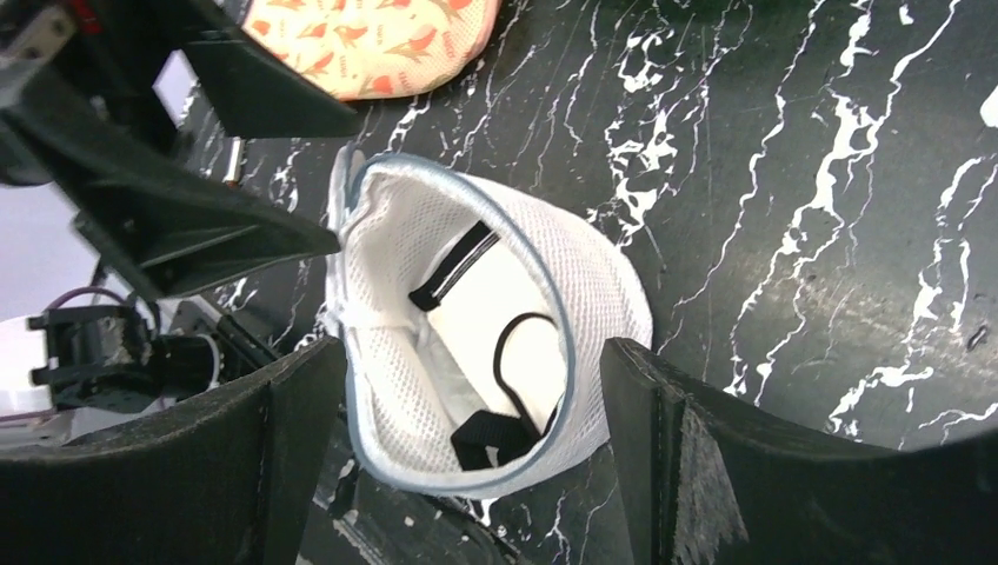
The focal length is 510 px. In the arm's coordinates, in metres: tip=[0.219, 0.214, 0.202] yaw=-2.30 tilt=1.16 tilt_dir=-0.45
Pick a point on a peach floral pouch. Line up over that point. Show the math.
Peach floral pouch: at (372, 47)
Going straight down, the gripper lands at: (569, 359)
Gap right in the picture ~ -0.203 m
Gap up in the picture ~ 0.274 m
Picture right, in the arm's axes = (cos(yaw), sin(yaw)) = (cos(-2.30), sin(-2.30)) = (-0.666, -0.746)
Picture up, in the arm's axes = (-sin(yaw), cos(yaw)) = (0.746, -0.666)
Move = gap right * picture right + gap up * picture up = -0.203 * (-0.666, -0.746) + 0.274 * (0.746, -0.666) = (0.340, -0.031) m
Goal = tip + move = (0.219, 0.214) + (0.340, -0.031) = (0.559, 0.183) m
Distance to move = sqrt(0.340**2 + (-0.031)**2) = 0.341 m
Lined up already (within 0.02 m)? 0.341 >= 0.02, so no
